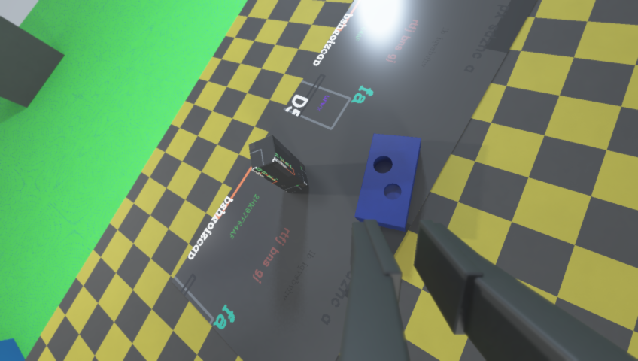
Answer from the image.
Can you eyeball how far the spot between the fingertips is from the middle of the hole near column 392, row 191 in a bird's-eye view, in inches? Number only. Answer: 2.6
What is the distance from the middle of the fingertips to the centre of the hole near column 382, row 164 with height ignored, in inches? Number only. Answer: 3.8
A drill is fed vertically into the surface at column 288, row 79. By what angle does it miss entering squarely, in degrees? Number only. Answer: 0
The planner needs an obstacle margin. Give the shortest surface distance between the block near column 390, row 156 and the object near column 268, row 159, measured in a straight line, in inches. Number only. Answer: 2.9
